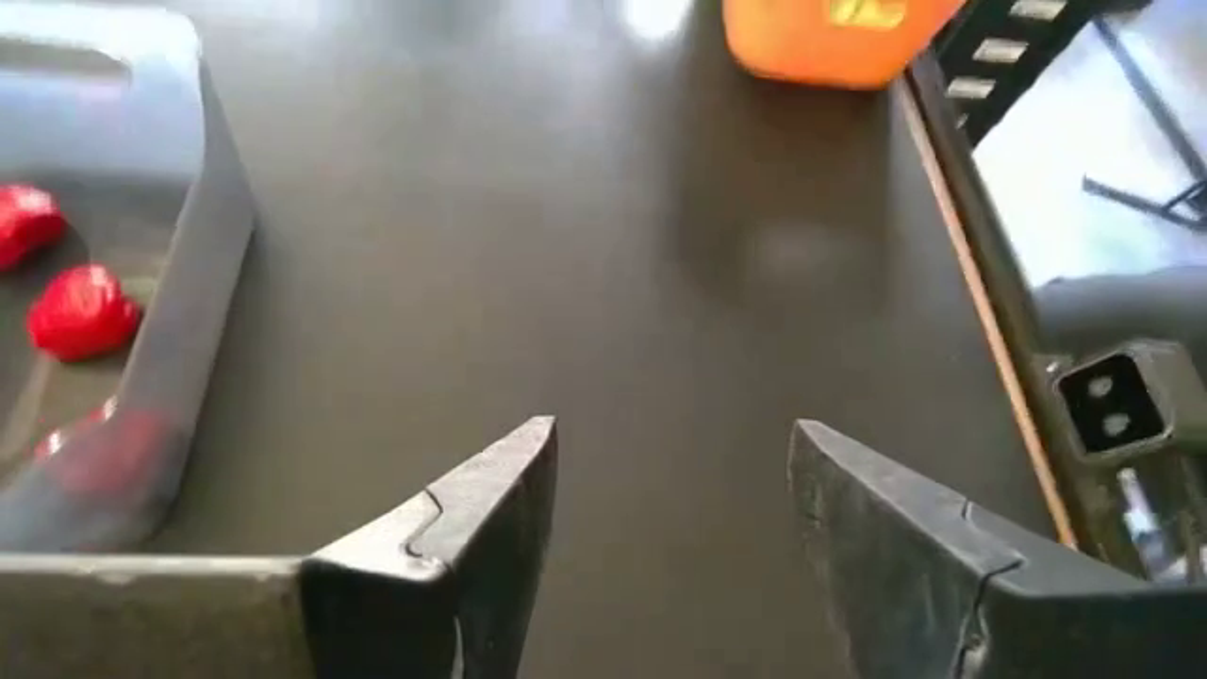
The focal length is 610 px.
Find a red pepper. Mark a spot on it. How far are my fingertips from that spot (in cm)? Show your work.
Where the fingertips would meet: at (665, 453), depth ≈ 11.0 cm
Red pepper: at (82, 321), depth ≈ 23.0 cm
Forward = object depth - fingertip depth = 23.0 - 11.0 = 12.0 cm
Right of the fingertips ≈ -21.1 cm
Down from the fingertips ≈ -2.9 cm
Total distance = sqrt(forward^2 + right^2 + down^2) = sqrt(12.0^2 + (-21.1)^2 + (-2.9)^2) = 24.4 cm
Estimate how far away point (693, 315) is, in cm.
30.3
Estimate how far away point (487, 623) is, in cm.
7.3
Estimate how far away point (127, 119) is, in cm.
26.2
